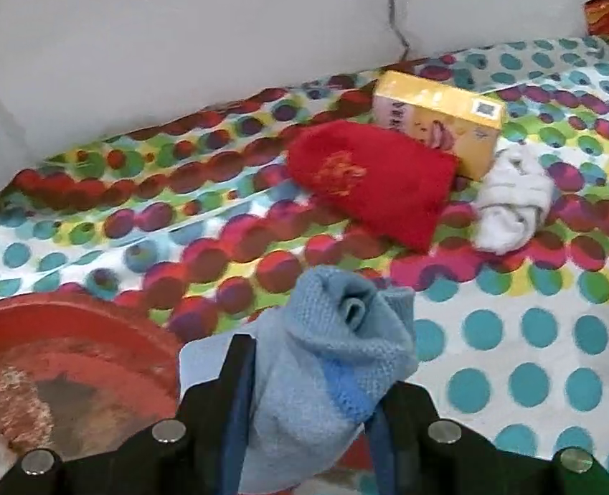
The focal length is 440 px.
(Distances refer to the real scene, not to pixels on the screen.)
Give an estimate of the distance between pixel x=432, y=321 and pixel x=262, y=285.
10 centimeters

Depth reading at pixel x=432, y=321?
23 centimeters

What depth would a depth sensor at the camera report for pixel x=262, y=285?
27 centimeters

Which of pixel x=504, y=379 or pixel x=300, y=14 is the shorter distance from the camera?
pixel x=504, y=379

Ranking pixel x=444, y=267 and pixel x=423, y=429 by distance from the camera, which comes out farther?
pixel x=444, y=267

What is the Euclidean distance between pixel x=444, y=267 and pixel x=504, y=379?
8 centimeters

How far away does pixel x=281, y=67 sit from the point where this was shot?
36 centimeters

